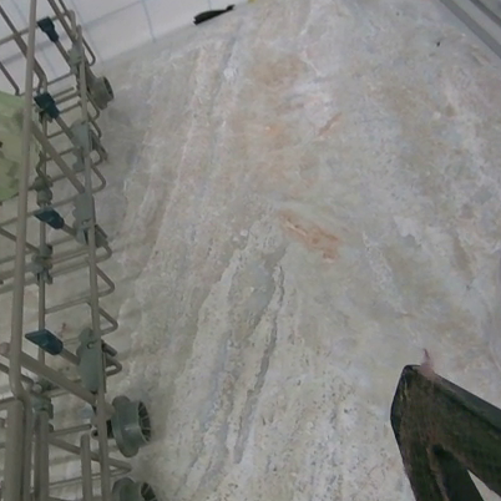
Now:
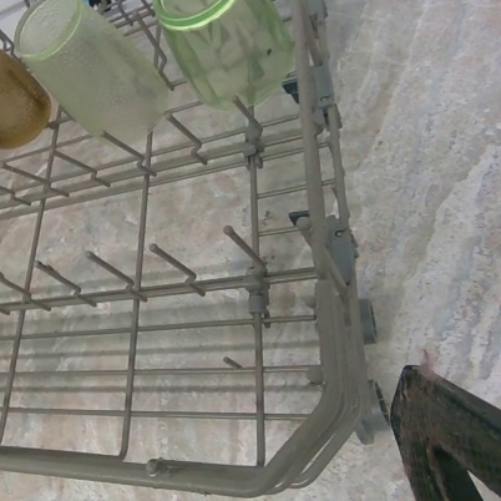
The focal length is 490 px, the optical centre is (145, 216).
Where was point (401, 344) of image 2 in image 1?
[174, 440]
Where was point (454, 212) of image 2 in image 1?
[212, 310]
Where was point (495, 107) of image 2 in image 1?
[239, 217]
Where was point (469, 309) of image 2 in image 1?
[225, 398]
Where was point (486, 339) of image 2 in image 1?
[238, 425]
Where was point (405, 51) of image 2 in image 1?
[175, 172]
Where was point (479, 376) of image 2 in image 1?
[234, 461]
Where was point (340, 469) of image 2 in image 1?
out of view
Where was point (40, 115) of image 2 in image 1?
out of view
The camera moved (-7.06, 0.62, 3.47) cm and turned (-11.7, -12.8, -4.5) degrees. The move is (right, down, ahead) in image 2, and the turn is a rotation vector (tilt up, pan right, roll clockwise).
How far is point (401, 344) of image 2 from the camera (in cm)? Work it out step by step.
In image 1: (174, 440)
Lens distortion: small
Without the rotation = (174, 440) rotated by (11.7, 12.8, 4.5) degrees = (268, 339)
Disparity in x = 268 - 401 = -133 px
Pixels from centre = 268 - 145 = 123 px
Depth = (focal length * move right - pixels from centre * move ahead) / disparity = (490 * (-7.06) - 123 * 3.47) / (-133) = (-3459.4 - 426.81) / (-133) = -3886.21 / (-133) = 29.2 cm
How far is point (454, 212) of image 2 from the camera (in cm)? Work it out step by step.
In image 1: (212, 310)
Lens distortion: small
Without the rotation = (212, 310) rotated by (11.7, 12.8, 4.5) degrees = (323, 220)
Disparity in x = 323 - 454 = -131 px
Pixels from centre = 323 - 145 = 178 px
Depth = (focal length * move right - pixels from centre * move ahead) / disparity = (490 * (-7.06) - 178 * 3.47) / (-131) = (-3459.4 - 617.66) / (-131) = -4077.06 / (-131) = 31.1 cm
